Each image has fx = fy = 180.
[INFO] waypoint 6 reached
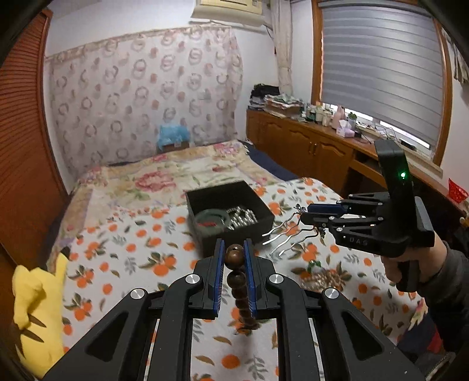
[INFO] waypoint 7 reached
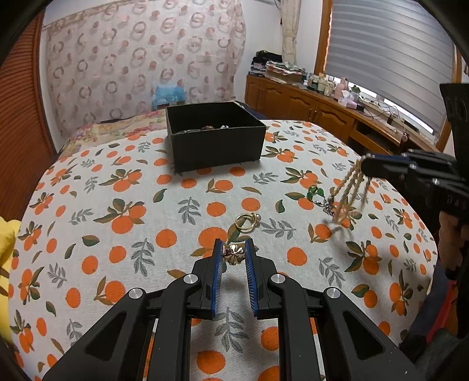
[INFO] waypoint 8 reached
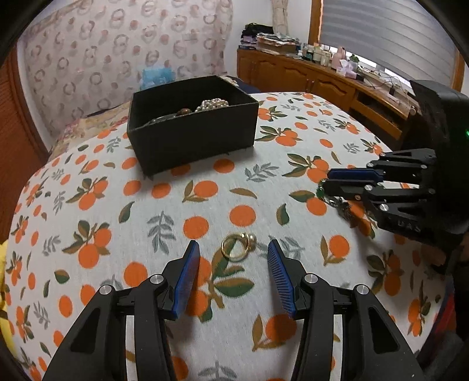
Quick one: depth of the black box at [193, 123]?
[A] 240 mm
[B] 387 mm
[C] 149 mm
C
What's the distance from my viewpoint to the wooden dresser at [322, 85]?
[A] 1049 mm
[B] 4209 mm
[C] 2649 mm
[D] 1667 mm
A
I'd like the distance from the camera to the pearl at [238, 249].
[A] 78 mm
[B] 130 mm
B
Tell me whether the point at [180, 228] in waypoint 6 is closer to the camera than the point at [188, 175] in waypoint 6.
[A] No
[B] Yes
B
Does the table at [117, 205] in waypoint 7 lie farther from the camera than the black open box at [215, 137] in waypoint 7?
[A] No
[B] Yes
A
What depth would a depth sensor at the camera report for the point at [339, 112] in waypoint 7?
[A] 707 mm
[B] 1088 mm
B
